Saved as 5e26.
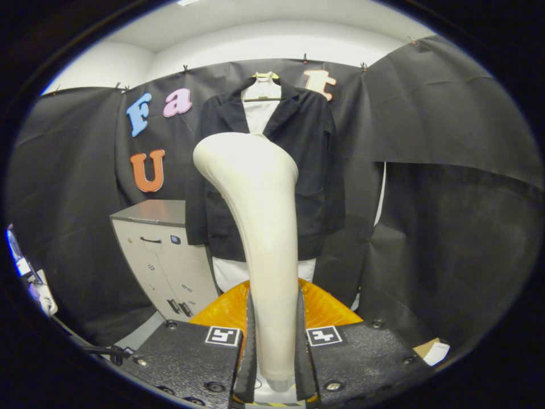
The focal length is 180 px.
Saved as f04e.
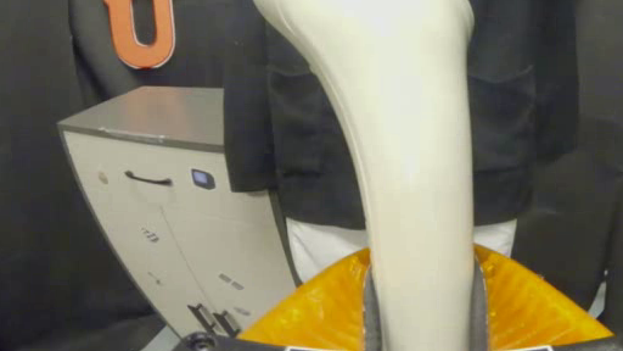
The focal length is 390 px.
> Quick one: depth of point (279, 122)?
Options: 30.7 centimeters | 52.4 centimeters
52.4 centimeters
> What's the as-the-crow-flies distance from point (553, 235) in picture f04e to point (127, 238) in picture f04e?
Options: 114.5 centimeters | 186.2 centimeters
114.5 centimeters
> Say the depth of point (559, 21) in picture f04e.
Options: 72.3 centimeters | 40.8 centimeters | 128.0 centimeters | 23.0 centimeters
40.8 centimeters
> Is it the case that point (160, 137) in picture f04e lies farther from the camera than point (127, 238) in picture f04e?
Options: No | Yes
No
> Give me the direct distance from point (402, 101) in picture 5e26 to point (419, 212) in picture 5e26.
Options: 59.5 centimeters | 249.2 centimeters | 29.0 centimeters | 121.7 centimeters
59.5 centimeters
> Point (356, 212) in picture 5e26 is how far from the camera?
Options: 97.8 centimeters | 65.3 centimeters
97.8 centimeters
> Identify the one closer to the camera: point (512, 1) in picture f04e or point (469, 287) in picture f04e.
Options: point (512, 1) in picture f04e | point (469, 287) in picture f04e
point (469, 287) in picture f04e
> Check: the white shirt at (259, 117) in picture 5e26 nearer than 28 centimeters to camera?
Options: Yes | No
No
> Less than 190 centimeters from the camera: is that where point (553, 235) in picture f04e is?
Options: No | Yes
Yes
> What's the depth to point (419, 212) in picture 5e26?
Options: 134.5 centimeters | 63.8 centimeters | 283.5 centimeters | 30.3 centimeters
63.8 centimeters
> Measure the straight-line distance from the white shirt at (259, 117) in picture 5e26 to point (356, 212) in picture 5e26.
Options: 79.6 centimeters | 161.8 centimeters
79.6 centimeters
